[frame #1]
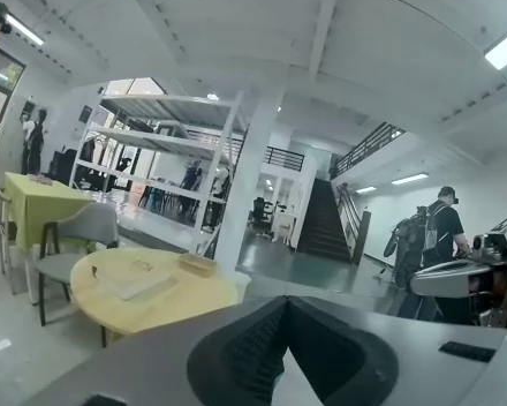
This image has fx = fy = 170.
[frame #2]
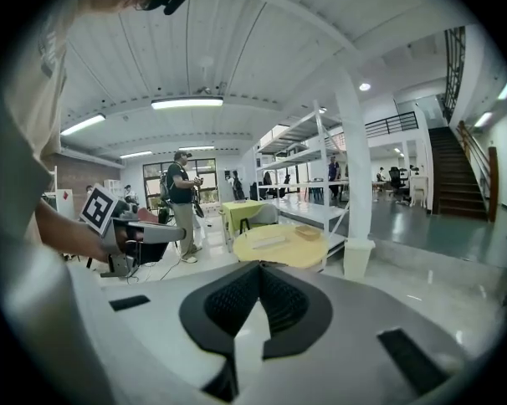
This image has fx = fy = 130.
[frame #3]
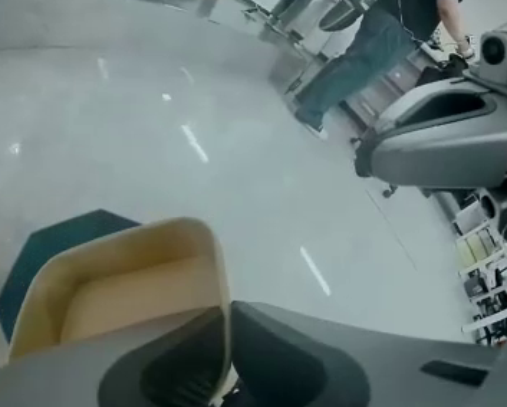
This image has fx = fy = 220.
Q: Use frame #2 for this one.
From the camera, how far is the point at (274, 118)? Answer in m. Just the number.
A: 2.89
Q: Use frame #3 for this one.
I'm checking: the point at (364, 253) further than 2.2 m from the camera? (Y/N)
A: N
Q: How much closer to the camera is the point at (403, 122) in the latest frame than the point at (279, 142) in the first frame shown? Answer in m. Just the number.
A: 7.46
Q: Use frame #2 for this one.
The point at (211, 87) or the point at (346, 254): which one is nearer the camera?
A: point at (346, 254)
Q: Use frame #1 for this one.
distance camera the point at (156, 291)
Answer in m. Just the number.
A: 0.51
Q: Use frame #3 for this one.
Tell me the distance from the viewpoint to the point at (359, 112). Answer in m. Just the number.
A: 2.58
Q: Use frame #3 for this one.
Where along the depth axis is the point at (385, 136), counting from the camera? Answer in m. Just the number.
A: 0.11
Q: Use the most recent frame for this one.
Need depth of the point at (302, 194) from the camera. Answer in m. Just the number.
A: 1.03
